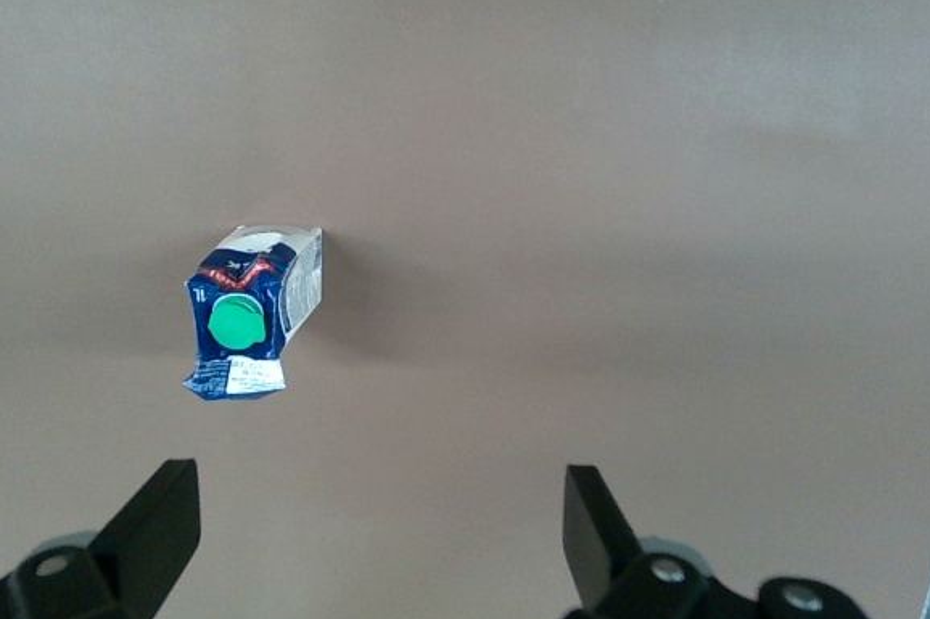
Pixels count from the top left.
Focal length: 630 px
What is the lateral distance, with direction, from the gripper tips to the blue carton at pixel (255, 290)?
Options: right by 9.6 cm | left by 9.6 cm
left by 9.6 cm
What is the lateral distance, with direction, from the gripper tips to the green cap at pixel (237, 315)?
Options: left by 10.2 cm | right by 10.2 cm
left by 10.2 cm
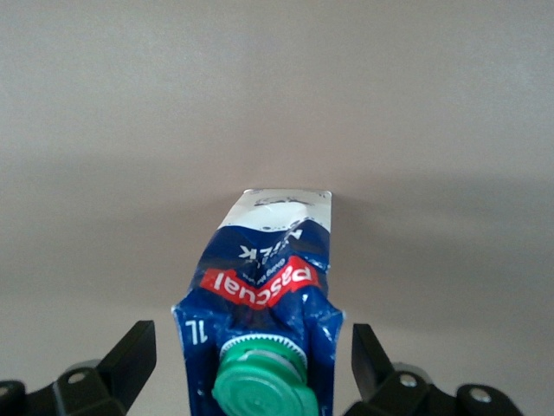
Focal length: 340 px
What is the lateral distance, with direction, from the gripper tips to the green cap at pixel (260, 381) in cm?
Right by 0.5 cm.
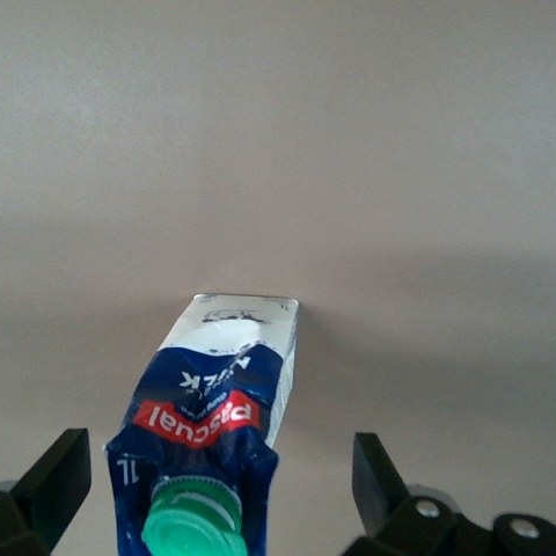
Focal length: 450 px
What is the lateral distance, with direction, from the gripper tips to the green cap at pixel (195, 520) in cm?
Left by 0.8 cm.
